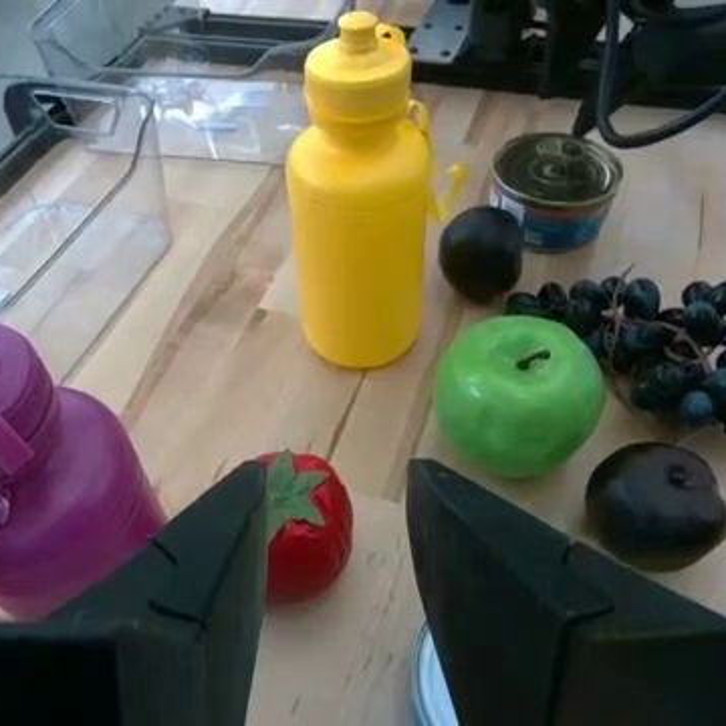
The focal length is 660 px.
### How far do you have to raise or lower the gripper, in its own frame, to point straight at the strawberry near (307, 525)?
10.0 cm down

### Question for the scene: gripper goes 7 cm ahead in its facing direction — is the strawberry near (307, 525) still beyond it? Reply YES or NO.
YES

